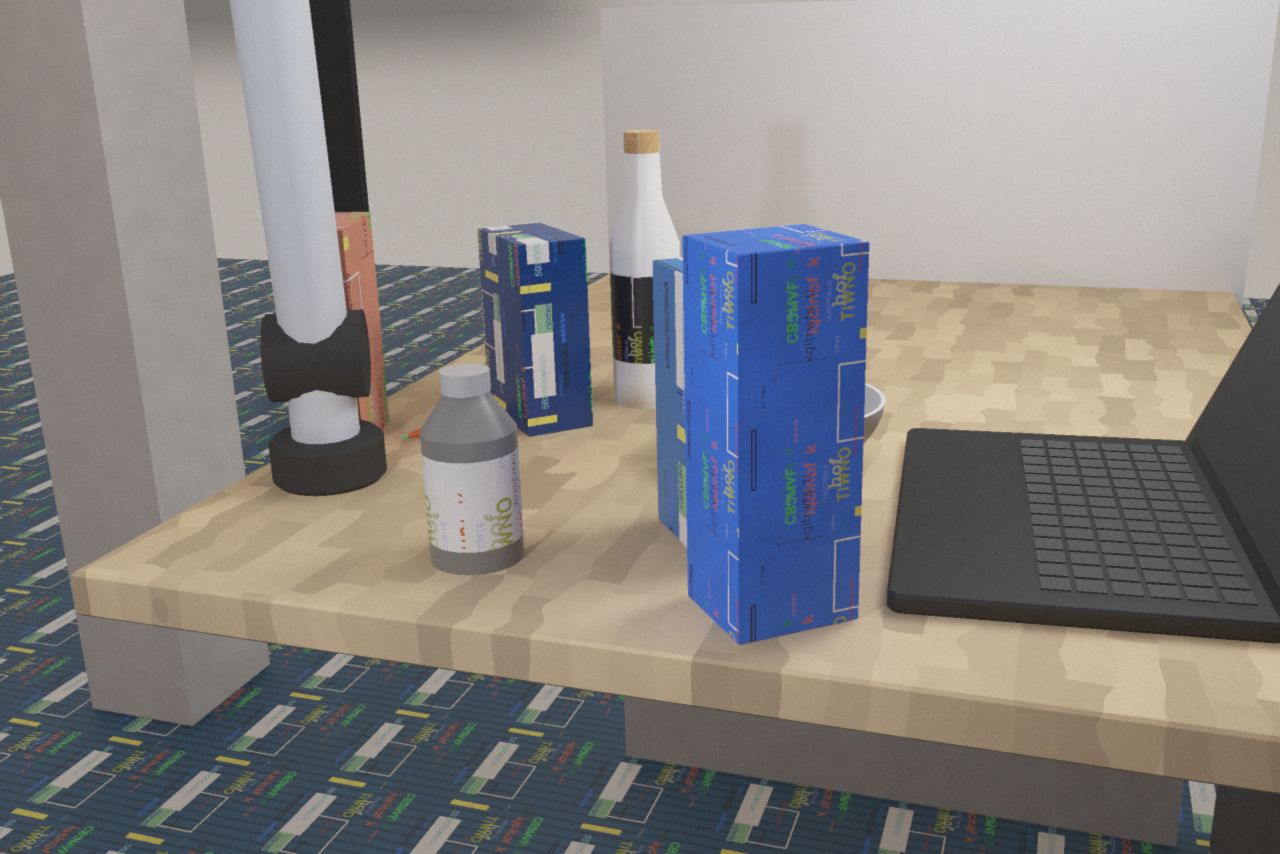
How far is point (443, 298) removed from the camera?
5.199m

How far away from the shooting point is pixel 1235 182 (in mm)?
1425

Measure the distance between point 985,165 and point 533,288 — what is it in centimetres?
74.8

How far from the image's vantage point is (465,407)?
747mm

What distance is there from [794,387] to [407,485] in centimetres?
37.9

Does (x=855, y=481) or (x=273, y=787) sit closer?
(x=855, y=481)

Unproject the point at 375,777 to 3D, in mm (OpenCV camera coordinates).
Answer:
(-398, 527, 1895)

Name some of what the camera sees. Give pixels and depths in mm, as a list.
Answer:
- box (774, 426): 641 mm

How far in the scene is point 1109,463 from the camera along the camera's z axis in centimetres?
88.7

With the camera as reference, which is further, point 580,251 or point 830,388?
point 580,251

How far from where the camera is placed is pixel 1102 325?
132.5cm

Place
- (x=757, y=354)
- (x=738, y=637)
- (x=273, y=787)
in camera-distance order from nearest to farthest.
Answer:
(x=757, y=354), (x=738, y=637), (x=273, y=787)

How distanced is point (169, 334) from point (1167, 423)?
57.63 inches

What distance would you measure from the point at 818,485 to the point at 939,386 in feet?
1.640

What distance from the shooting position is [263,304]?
16.997ft

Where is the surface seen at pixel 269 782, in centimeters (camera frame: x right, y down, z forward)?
(-55.5, 53.3, 189.0)

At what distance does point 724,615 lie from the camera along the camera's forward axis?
0.683m

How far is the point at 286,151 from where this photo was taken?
2.682 feet
